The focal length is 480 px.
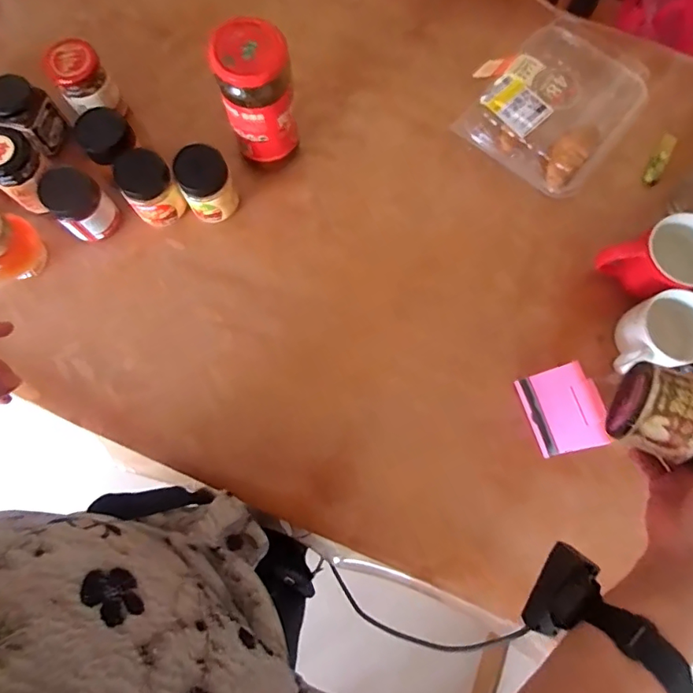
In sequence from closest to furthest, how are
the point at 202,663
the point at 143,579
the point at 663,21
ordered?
the point at 202,663, the point at 143,579, the point at 663,21

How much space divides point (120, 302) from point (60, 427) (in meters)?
0.174

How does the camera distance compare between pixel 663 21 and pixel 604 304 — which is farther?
pixel 663 21

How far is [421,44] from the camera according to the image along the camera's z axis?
2.286 feet

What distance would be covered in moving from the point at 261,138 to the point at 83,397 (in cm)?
39.5

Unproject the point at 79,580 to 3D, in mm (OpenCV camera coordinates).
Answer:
(-135, 118, 241)

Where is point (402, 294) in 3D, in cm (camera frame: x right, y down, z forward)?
(7.3, -6.8, 62.5)

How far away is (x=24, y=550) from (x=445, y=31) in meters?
0.789

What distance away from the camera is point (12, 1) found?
0.738m

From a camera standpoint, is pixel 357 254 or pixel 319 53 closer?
pixel 357 254

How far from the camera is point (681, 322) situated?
55.6 centimetres

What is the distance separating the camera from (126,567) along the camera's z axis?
0.258 m

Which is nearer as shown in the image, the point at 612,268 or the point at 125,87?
the point at 612,268

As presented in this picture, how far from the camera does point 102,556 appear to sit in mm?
257

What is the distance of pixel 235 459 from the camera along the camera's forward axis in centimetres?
59.5

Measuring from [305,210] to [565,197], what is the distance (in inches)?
13.92

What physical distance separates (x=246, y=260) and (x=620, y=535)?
565 mm

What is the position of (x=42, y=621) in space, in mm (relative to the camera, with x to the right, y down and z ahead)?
(-136, 123, 213)

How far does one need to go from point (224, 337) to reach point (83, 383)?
0.612ft

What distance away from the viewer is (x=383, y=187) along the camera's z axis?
656 mm

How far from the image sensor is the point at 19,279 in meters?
0.635

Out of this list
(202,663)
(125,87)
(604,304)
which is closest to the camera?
(202,663)

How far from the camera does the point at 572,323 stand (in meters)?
0.623
